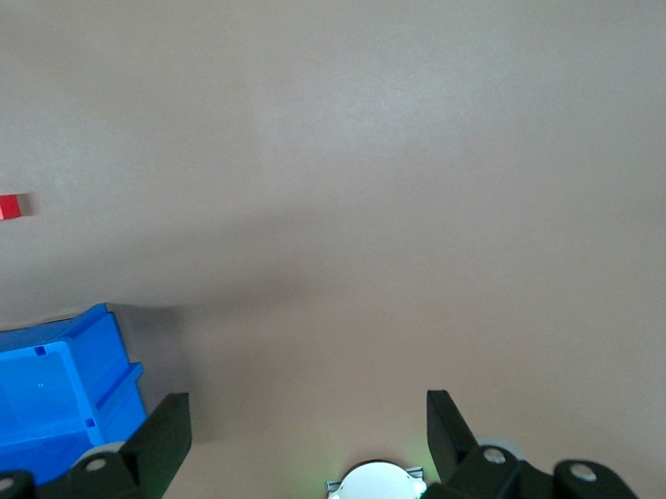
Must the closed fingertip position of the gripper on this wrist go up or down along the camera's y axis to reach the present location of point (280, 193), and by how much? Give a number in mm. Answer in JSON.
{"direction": "up", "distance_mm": 150}

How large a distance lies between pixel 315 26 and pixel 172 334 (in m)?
0.538

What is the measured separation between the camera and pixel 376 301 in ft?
2.226

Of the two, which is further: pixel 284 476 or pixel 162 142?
pixel 284 476

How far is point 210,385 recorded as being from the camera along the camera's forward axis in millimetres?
705

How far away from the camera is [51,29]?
0.566m

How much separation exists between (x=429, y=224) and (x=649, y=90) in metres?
0.388

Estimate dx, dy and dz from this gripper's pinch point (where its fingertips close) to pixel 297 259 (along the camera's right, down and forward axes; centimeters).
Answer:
(-5.1, -4.6, 49.3)

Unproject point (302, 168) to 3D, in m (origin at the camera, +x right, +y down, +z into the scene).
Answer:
(-0.051, -0.127, 0.624)

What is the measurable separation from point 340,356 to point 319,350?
0.037 meters

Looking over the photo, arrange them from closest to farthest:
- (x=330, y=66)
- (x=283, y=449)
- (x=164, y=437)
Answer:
(x=164, y=437)
(x=330, y=66)
(x=283, y=449)

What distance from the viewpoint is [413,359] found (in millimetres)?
706

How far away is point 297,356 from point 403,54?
1.678ft

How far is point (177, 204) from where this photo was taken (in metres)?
0.629

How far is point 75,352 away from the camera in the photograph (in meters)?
0.529

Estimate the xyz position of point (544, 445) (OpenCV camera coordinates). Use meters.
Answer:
(0.397, 0.369, 0.756)

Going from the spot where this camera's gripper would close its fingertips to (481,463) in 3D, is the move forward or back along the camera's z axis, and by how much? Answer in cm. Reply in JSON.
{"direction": "back", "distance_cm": 6.3}

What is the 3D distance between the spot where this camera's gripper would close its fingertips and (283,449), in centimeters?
66.0

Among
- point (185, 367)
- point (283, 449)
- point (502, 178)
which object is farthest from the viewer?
point (283, 449)

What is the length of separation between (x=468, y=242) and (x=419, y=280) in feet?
0.329

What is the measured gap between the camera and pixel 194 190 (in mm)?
625

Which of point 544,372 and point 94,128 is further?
point 544,372

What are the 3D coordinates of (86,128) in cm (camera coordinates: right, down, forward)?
(-37.3, -18.5, 59.9)

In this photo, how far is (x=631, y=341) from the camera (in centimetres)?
71.0

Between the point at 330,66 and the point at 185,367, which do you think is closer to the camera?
the point at 330,66

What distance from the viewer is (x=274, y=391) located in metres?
0.712

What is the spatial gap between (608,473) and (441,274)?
587 millimetres
